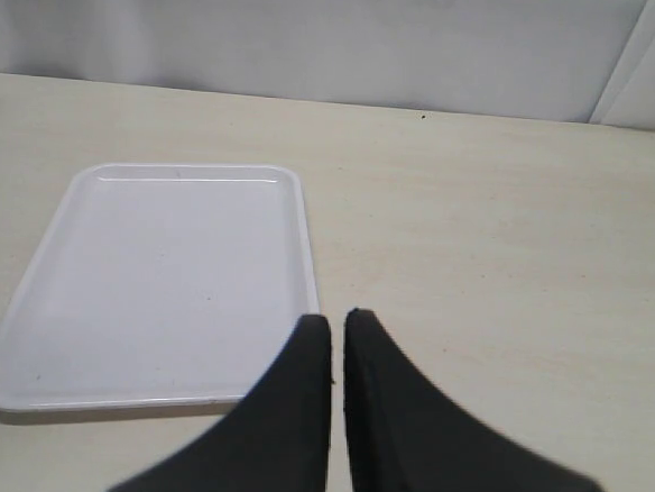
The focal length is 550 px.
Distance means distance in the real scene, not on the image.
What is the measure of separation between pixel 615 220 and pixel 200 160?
1.317 ft

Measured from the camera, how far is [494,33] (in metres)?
0.604

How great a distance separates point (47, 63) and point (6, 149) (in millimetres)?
200

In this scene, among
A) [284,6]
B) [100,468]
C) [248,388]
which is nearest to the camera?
[100,468]

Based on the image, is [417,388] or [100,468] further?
[100,468]

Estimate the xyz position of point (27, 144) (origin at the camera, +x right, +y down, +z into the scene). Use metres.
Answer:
(-0.299, -0.101, 0.546)

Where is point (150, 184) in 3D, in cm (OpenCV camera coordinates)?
(-16.2, -5.6, 50.4)

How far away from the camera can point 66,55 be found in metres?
0.667

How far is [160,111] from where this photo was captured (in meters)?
0.629

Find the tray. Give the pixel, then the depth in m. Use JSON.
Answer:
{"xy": [160, 281], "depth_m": 0.404}

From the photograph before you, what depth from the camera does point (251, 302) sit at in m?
0.395

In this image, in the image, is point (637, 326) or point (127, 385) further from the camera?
point (637, 326)

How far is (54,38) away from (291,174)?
0.369 metres

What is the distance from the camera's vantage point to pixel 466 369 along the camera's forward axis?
36.6 cm

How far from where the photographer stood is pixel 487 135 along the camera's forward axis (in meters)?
0.650

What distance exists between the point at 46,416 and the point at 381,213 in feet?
1.000

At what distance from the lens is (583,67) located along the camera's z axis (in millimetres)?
624

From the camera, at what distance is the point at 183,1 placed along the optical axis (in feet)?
1.998
